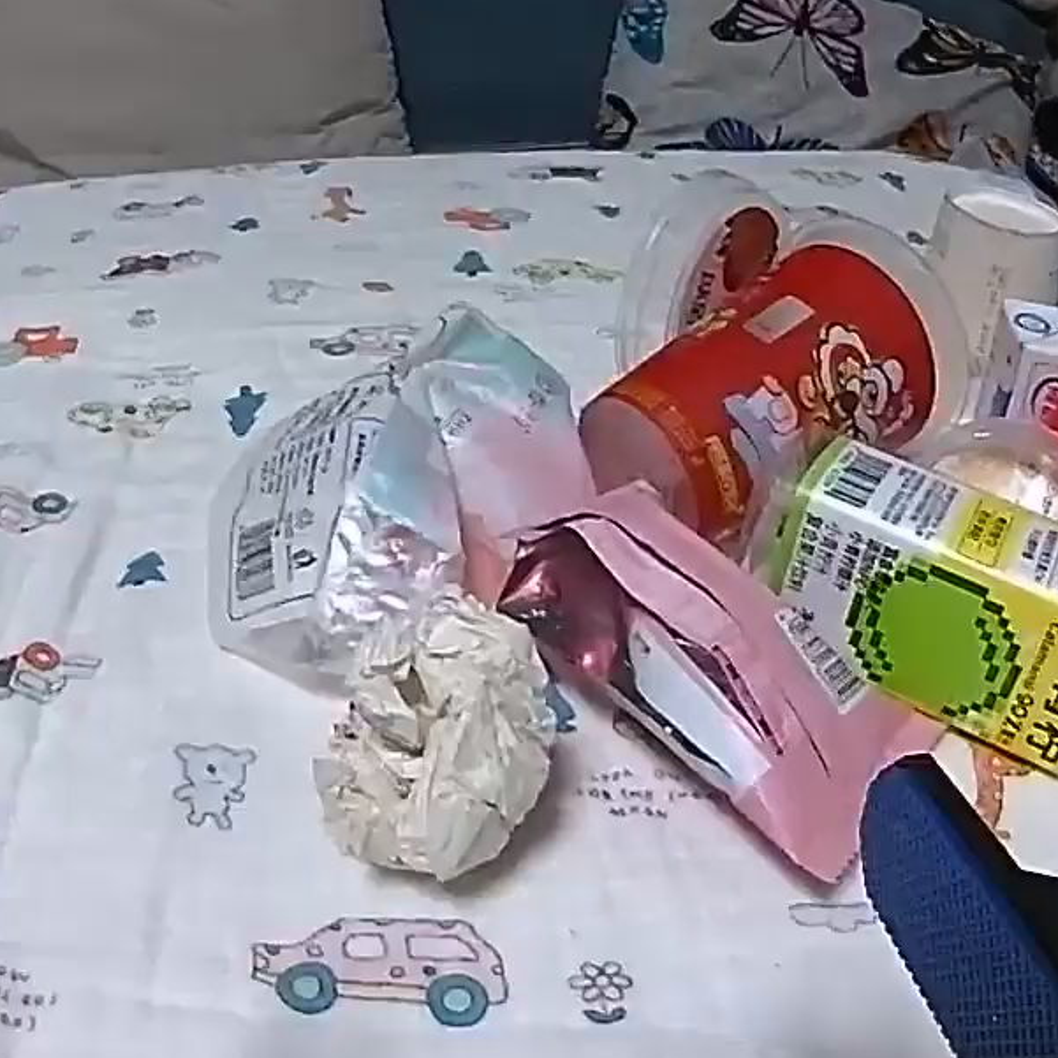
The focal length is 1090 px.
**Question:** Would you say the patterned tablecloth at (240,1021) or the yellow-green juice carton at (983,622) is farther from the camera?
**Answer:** The yellow-green juice carton

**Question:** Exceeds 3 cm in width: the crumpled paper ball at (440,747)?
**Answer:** Yep

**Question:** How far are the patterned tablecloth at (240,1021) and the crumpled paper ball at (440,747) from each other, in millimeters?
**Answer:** About 74 mm

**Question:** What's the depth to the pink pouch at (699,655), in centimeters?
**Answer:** About 24.1 cm

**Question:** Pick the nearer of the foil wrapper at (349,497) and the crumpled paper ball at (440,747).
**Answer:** The crumpled paper ball

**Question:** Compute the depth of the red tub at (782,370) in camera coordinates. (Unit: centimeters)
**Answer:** About 30.7 cm

